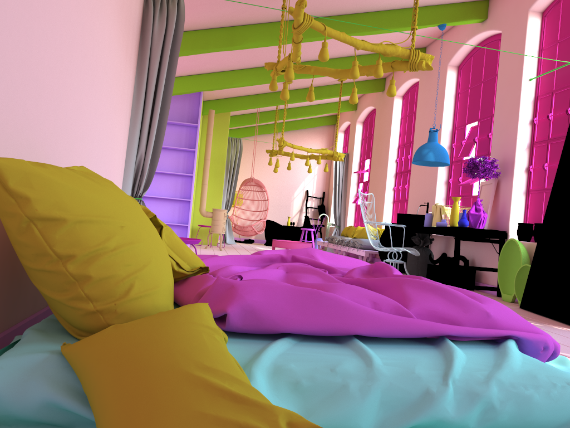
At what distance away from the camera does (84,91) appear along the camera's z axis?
286 centimetres

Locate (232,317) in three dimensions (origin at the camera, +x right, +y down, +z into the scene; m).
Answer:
(-0.18, 0.34, 1.72)

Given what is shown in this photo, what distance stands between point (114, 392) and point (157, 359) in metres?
0.12

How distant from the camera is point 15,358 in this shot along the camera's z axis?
1.42 metres

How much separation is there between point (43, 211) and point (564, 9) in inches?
253

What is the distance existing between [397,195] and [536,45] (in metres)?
4.56

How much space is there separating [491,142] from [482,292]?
2.18m

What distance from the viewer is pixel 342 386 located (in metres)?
1.52

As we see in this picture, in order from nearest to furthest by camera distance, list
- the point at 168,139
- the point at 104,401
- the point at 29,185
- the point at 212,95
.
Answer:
1. the point at 104,401
2. the point at 29,185
3. the point at 168,139
4. the point at 212,95

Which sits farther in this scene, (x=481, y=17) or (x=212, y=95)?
(x=212, y=95)

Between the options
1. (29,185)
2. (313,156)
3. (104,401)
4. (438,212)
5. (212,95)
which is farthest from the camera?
(313,156)

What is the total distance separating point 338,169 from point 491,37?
634 centimetres

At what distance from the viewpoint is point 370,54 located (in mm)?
8908

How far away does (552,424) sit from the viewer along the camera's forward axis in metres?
1.61

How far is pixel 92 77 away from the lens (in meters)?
3.01

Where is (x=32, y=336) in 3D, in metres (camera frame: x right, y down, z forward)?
(-0.81, 0.37, 1.58)

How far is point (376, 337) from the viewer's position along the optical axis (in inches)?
78.5

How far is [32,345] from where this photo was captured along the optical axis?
1511mm

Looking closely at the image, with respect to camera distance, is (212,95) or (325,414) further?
(212,95)

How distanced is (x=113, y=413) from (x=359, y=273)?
1.66 meters

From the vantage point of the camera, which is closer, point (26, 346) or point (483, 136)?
point (26, 346)

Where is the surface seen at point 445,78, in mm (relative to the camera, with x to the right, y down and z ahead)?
(2662, -2341, 8213)

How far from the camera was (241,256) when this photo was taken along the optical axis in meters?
2.80
